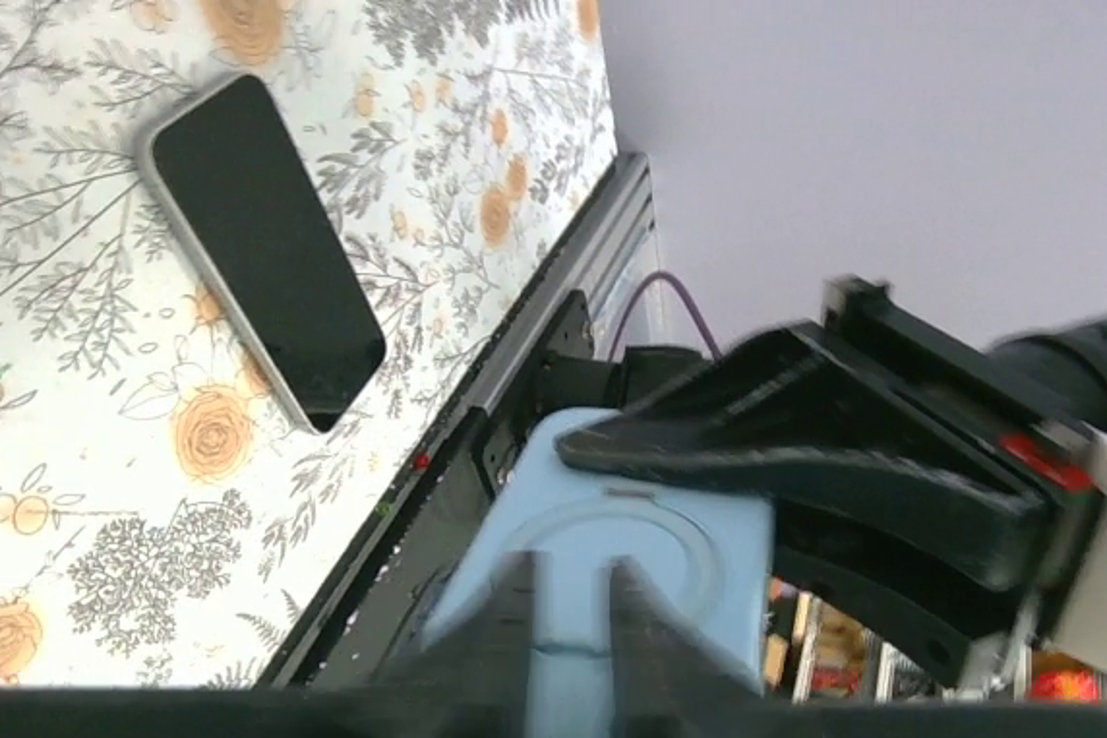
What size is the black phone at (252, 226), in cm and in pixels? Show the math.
Physical size ≈ 14.5 cm
Opposite edges: (192, 105), (345, 411)
Size in the image = √((345 − 192)² + (411 − 105)²) = 342 px
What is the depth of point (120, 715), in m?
0.034
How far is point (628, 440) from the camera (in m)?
0.217
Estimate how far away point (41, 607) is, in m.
0.254
